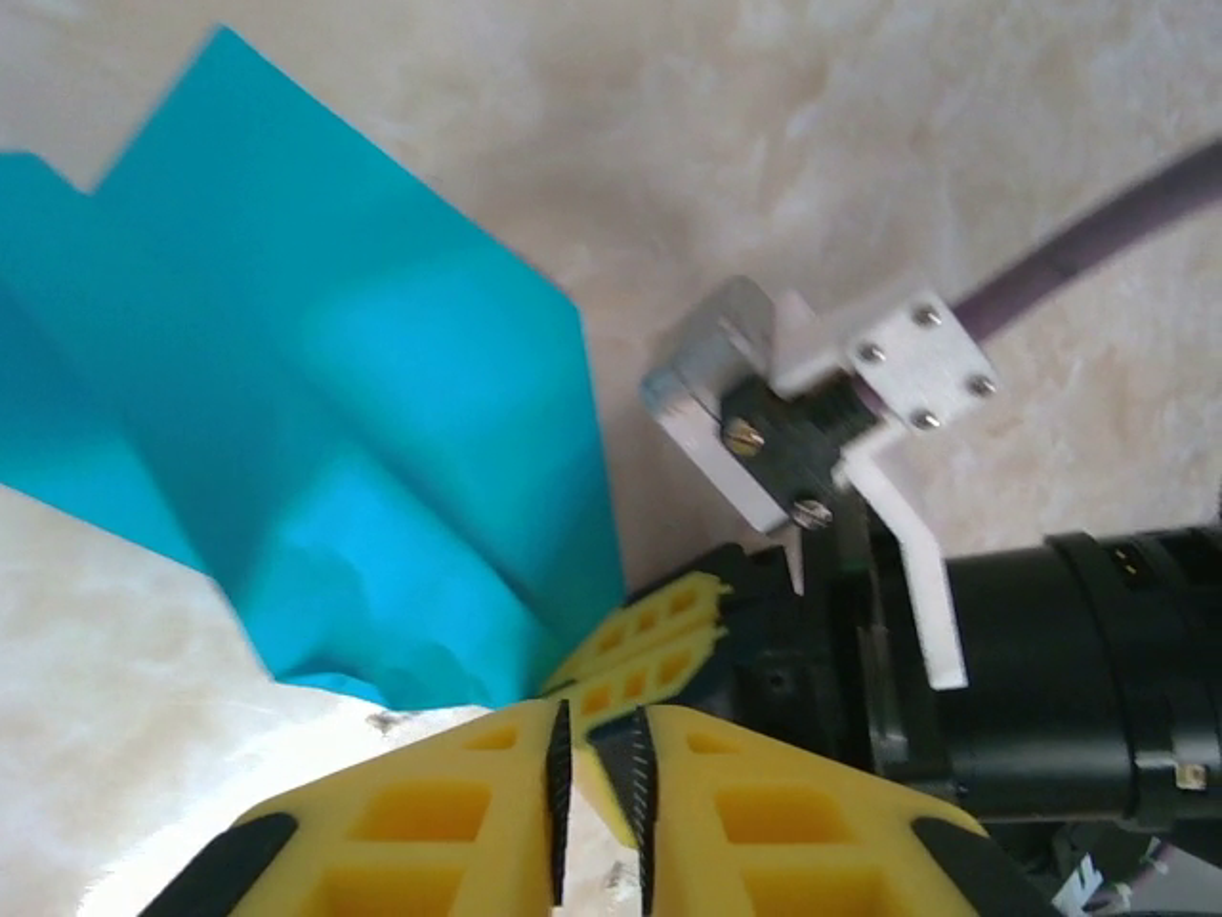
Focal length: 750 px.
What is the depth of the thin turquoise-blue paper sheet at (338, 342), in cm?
16.6
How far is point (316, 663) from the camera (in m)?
0.172
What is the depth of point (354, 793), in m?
0.068
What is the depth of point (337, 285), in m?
0.167
